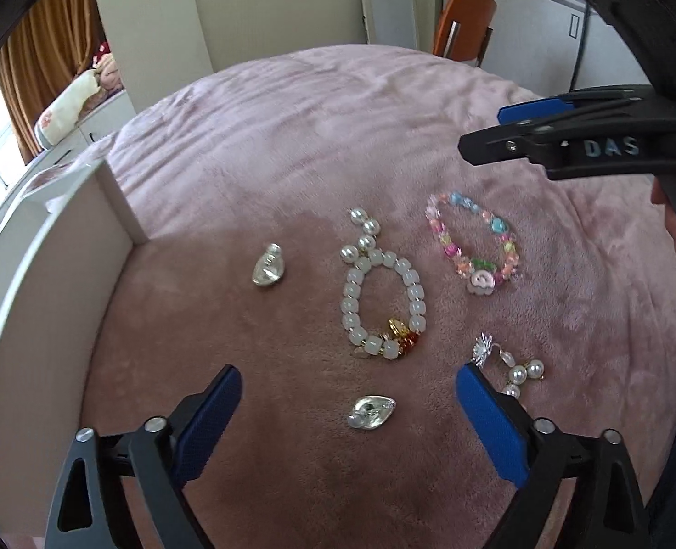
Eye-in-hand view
How far does the little silver earring located at [372, 412] sit from the pearl earring located at [522, 375]?
=> 9.2 centimeters.
The pearl earring located at [522, 375] and point [234, 206]: which is further from the camera?
=> Point [234, 206].
How far does point [495, 363] lie from the point of view of this shot?
=> 14.4 centimeters.
Which one is more in the foreground, the little silver earring located at [372, 412] or point [327, 299]?
=> The little silver earring located at [372, 412].
Is the distance from the camera to point [373, 238] greater than the distance to point [310, 442]? Write 1 for yes and 0 for no.
=> 1
For point [257, 477] and point [473, 270], which is farther from the camera?
=> Point [473, 270].
